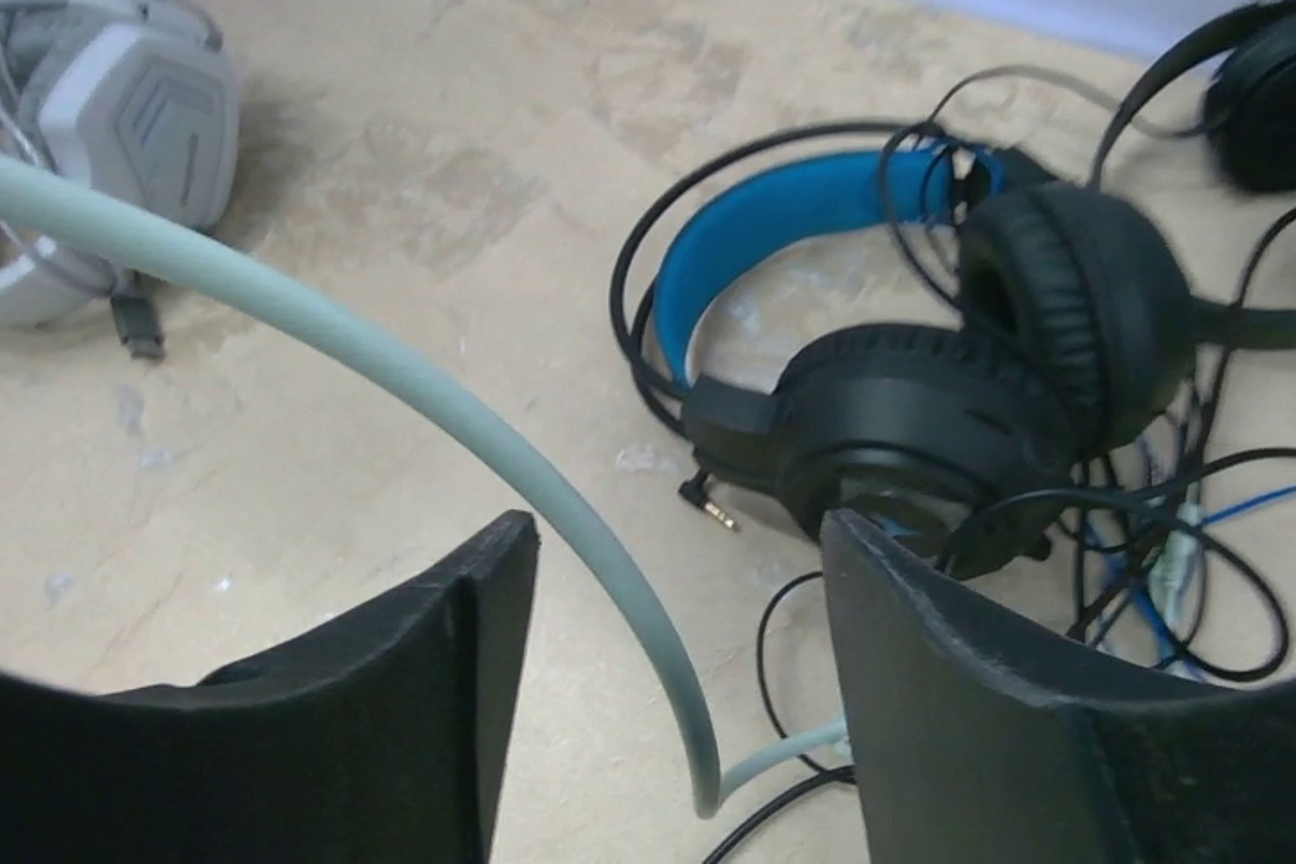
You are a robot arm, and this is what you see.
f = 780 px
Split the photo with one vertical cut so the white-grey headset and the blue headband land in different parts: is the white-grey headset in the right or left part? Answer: Left.
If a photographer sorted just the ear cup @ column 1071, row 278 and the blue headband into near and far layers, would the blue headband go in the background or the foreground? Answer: The background.
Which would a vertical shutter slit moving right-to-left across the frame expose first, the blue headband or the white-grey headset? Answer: The blue headband.
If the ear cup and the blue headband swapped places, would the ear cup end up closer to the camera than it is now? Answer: No.
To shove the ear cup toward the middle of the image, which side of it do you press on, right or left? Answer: Right.
